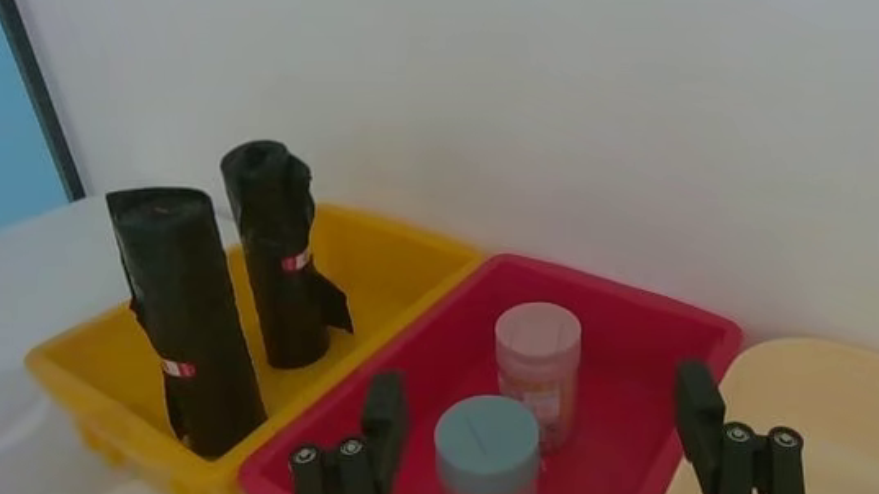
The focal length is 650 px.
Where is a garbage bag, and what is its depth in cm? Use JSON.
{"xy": [182, 316], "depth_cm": 33.5}
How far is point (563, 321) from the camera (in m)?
0.38
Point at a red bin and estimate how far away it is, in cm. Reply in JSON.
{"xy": [640, 327], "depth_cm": 42.1}
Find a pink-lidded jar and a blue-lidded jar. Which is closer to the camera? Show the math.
Pink-lidded jar: at (537, 344), depth ≈ 36.0 cm
Blue-lidded jar: at (486, 447), depth ≈ 29.3 cm
Compare the depths: 29.3 < 36.0
Closer: blue-lidded jar
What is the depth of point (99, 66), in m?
0.68
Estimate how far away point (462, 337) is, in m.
0.43
